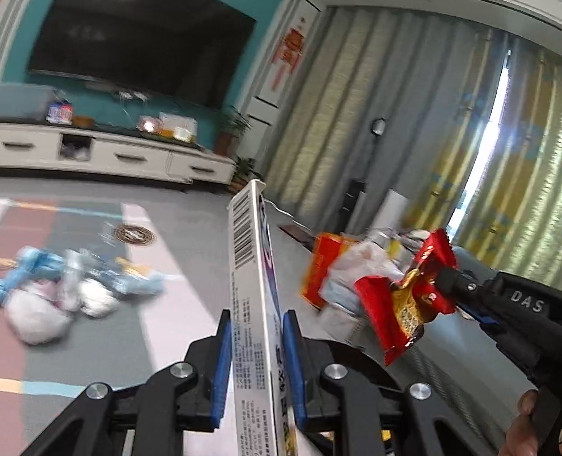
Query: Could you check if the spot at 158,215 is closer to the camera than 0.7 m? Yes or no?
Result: no
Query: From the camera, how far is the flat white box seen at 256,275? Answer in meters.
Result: 0.11 m
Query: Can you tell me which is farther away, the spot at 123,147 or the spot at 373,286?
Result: the spot at 123,147
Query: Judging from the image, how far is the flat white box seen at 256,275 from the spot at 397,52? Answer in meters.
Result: 2.63 m
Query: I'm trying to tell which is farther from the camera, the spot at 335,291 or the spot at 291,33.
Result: the spot at 291,33
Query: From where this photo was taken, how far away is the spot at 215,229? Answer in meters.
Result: 1.75 m
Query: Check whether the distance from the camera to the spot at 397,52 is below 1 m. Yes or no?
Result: no
